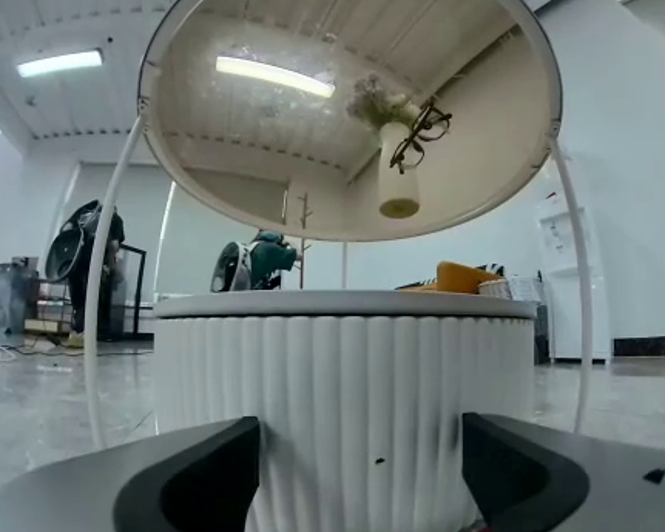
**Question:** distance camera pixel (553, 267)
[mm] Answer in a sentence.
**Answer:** Pixel (553, 267) appears at a camera distance of 867 millimetres.

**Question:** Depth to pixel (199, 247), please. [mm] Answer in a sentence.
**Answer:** Pixel (199, 247) appears at a camera distance of 3176 millimetres.

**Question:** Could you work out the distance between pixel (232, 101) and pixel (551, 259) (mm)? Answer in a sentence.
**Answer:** From pixel (232, 101) to pixel (551, 259) it is 1367 millimetres.

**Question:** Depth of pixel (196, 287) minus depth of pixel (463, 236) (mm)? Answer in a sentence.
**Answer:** Along the optical axis, pixel (196, 287) is offset behind pixel (463, 236) by 1276 millimetres.

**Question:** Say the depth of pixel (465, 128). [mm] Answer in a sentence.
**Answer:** Along the camera's viewing axis, pixel (465, 128) is 250 millimetres out.

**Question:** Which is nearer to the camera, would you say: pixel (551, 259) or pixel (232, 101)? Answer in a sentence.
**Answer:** Comparing how far pixel (551, 259) and pixel (232, 101) are from the camera, the nearer is pixel (232, 101).

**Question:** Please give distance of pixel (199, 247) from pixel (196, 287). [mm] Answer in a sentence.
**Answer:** Measured in 3D, the distance from pixel (199, 247) to pixel (196, 287) is 564 millimetres.

